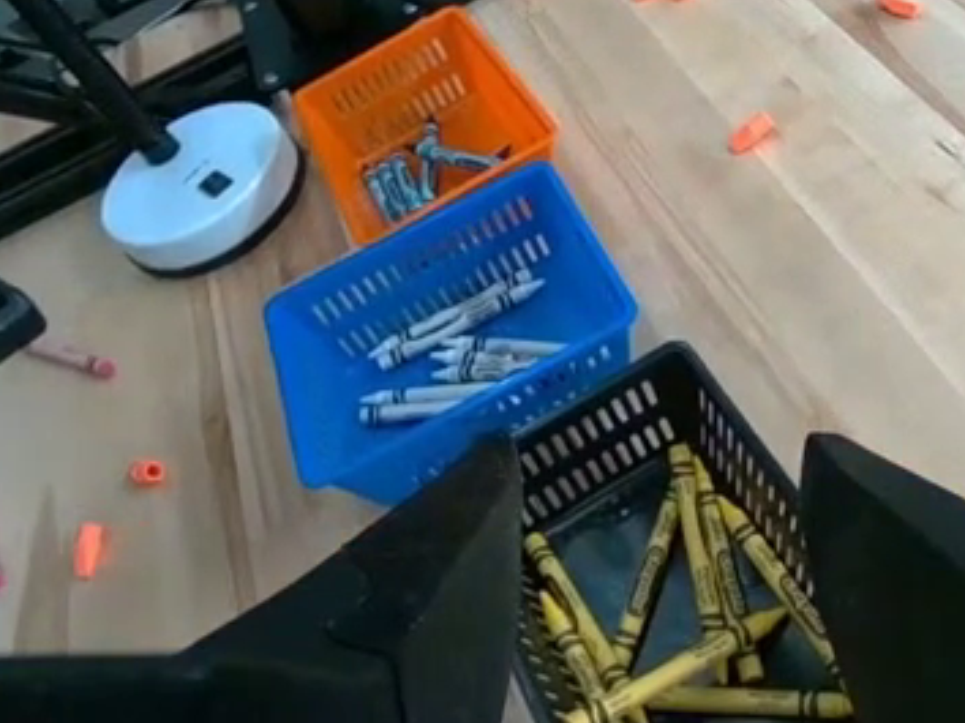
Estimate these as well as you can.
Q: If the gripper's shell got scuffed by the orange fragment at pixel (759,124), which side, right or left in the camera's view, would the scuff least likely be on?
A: left
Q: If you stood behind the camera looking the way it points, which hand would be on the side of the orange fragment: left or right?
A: right
